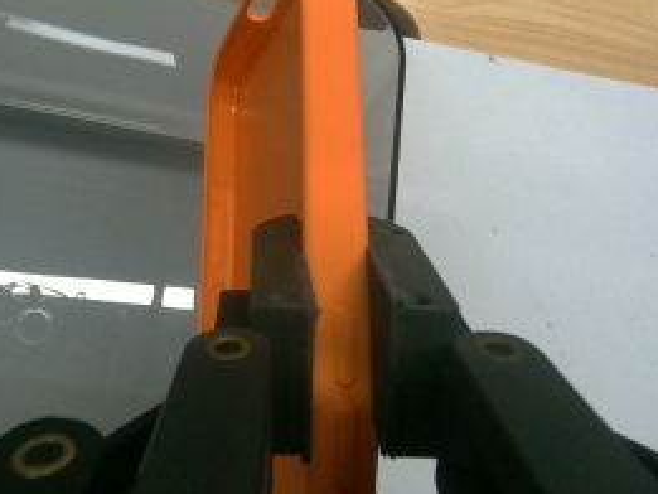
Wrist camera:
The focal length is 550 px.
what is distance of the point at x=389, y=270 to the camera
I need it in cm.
8.1 centimetres.
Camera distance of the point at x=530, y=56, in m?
0.300 metres.
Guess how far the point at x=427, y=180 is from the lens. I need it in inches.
9.4 inches.
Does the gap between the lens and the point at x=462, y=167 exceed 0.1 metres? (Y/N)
Y.
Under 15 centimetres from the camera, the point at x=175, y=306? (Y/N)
N.
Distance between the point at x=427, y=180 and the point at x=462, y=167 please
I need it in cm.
1.8 centimetres.
